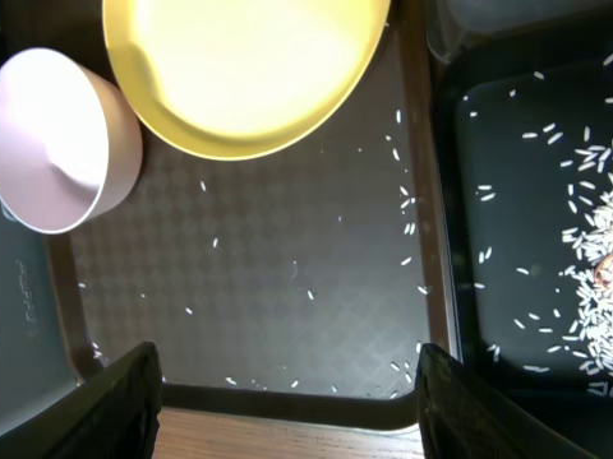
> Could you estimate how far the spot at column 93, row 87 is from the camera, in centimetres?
24.7 centimetres
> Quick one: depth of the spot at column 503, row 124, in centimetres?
21.3 centimetres
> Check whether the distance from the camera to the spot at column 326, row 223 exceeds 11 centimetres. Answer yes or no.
yes
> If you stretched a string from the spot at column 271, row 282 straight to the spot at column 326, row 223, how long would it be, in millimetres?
55 millimetres
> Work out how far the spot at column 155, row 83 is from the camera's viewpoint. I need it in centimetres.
27.0 centimetres
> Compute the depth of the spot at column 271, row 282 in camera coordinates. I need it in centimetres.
27.0 centimetres
